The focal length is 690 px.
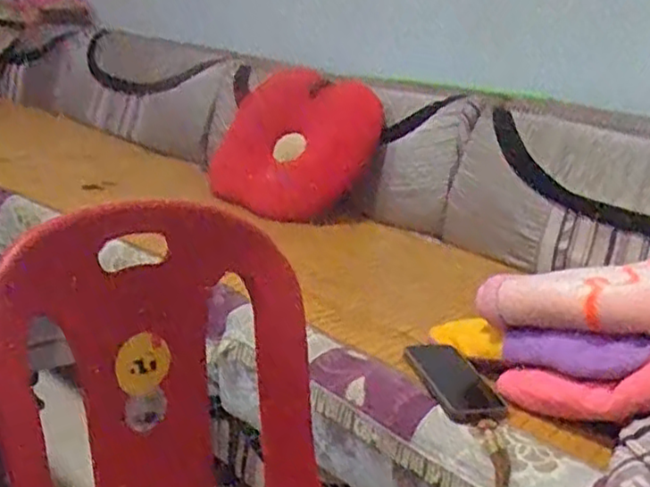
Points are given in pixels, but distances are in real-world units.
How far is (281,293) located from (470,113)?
0.90 metres

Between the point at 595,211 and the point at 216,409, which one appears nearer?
the point at 216,409

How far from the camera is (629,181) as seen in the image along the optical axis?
1.35 m

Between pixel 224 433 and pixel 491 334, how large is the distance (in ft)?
1.50

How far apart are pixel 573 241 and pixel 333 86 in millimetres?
653

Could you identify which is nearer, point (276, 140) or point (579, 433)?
point (579, 433)

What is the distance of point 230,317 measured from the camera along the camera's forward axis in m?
1.04

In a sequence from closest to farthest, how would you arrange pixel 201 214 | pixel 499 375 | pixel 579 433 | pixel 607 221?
pixel 201 214 < pixel 579 433 < pixel 499 375 < pixel 607 221

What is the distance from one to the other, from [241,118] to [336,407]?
84.0 cm

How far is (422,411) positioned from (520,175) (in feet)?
2.69

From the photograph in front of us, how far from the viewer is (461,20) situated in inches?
60.36

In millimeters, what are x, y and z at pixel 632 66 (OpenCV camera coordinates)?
(635, -366, 1421)

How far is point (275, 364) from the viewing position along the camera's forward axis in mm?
927

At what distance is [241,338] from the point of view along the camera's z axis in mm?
1041

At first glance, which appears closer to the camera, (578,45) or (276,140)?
(578,45)

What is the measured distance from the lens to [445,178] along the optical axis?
1512 millimetres

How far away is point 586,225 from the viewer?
133.2 centimetres

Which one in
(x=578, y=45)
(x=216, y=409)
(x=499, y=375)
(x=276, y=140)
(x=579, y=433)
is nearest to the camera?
(x=579, y=433)

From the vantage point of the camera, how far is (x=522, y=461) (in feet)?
2.53

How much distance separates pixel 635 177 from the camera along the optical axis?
1.35 meters

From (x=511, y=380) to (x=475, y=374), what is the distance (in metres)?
0.05

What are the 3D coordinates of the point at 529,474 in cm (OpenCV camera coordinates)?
(22.6, 25.5, 76.1)

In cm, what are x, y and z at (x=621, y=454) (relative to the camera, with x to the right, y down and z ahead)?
(31.6, 22.5, 73.4)
